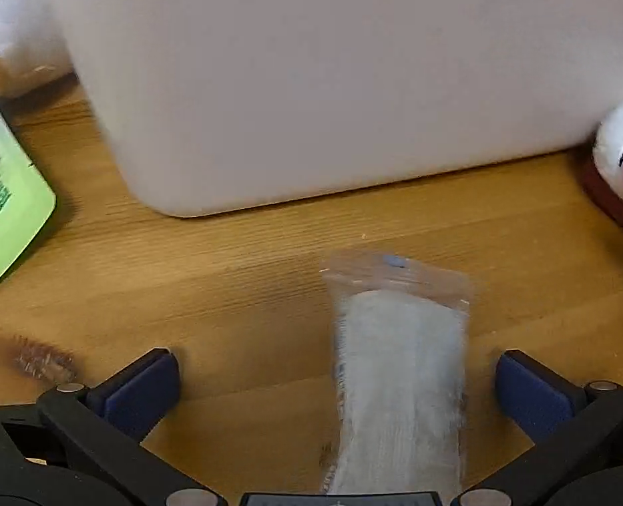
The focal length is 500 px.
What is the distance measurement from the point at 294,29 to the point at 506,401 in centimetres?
11.9

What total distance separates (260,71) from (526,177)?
0.447ft

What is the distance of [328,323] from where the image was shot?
0.552 feet

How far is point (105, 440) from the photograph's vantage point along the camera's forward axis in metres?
0.078

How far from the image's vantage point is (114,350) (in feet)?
0.537

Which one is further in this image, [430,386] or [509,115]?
[509,115]

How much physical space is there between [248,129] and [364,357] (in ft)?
0.263

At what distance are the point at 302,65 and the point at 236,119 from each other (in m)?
0.028

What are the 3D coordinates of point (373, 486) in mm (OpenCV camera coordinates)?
(16, 62, 121)

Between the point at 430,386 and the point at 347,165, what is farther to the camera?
the point at 347,165

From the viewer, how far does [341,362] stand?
152 millimetres

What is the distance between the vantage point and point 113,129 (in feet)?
0.500

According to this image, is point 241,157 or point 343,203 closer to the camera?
point 241,157

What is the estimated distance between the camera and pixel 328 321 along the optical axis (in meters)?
0.169

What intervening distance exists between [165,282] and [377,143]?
0.305 ft

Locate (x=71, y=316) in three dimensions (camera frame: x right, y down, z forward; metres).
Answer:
(-0.091, 0.024, 0.172)

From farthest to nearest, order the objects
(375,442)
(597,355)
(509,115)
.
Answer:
(509,115), (597,355), (375,442)

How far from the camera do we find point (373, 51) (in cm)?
13.8

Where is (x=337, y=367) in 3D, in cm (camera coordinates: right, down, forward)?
(0.8, 3.7, 15.6)

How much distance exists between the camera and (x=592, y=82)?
171 mm

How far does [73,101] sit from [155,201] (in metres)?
0.140

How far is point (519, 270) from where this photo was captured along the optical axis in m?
0.179

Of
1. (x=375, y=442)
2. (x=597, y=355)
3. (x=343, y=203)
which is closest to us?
(x=375, y=442)
